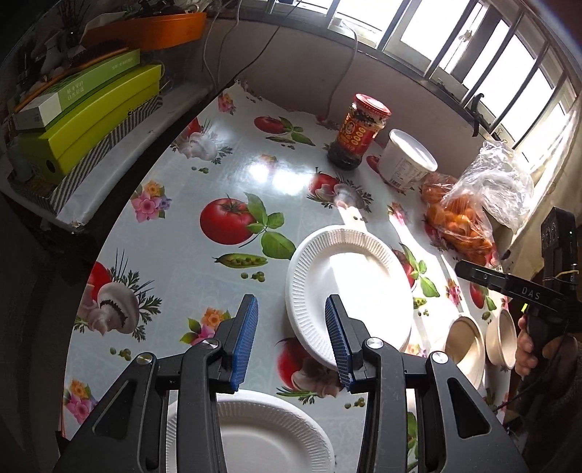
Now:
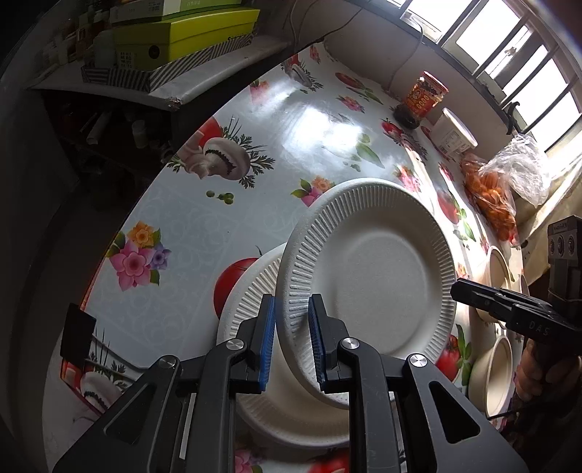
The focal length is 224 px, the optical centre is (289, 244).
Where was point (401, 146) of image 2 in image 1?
[333, 207]
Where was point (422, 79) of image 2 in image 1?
[354, 106]
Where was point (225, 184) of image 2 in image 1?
[122, 340]
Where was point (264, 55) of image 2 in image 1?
[176, 117]
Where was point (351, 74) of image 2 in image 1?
[277, 112]
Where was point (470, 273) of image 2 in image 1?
[429, 344]
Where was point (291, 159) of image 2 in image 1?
[178, 293]
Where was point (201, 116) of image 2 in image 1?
[117, 214]
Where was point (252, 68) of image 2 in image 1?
[162, 138]
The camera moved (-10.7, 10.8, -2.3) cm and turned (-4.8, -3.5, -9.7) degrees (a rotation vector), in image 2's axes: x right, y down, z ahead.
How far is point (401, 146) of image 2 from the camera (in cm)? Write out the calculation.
Match in image 1: (333, 207)
Lens distortion: too large to triangulate
Depth ≈ 33.8 cm
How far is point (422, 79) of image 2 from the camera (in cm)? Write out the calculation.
Match in image 1: (354, 106)
Lens distortion: too large to triangulate
Depth ≈ 29.7 cm
